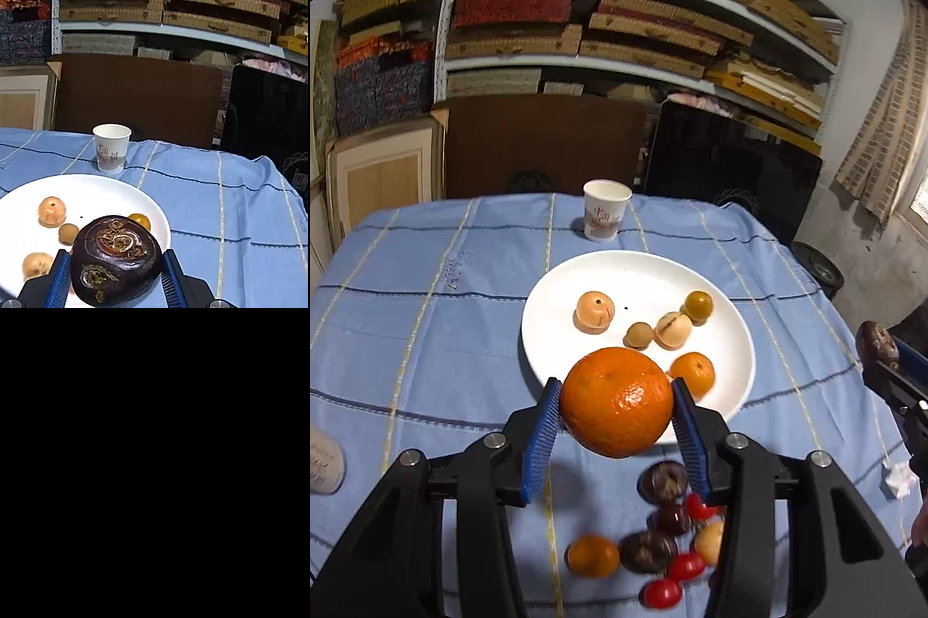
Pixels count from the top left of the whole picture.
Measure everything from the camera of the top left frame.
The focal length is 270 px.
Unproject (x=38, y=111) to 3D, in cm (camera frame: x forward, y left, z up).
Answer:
(129.7, 59.6, 23.9)

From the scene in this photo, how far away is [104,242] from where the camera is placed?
10.9cm

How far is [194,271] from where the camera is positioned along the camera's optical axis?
32.2 cm

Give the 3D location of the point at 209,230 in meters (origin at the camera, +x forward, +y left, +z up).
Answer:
(0.401, -0.089, -0.119)

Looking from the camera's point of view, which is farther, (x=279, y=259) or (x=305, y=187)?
(x=305, y=187)

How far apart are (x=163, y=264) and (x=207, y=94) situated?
4.021ft

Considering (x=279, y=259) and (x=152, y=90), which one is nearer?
(x=279, y=259)

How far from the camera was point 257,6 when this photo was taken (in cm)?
104.0

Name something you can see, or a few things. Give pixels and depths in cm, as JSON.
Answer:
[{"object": "dark purple-brown fruit", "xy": [115, 260], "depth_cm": 10.2}, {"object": "plate", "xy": [12, 223], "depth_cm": 33.2}]

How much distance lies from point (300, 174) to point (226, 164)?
2.731 ft

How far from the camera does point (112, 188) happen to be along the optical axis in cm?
42.4

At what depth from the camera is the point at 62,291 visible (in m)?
0.084

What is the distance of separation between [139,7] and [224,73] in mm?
511

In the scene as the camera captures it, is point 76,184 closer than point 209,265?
No

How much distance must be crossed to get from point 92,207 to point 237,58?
1183 mm

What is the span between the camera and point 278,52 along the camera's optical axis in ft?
3.793

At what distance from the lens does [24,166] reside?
0.502 metres

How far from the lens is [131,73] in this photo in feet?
4.180
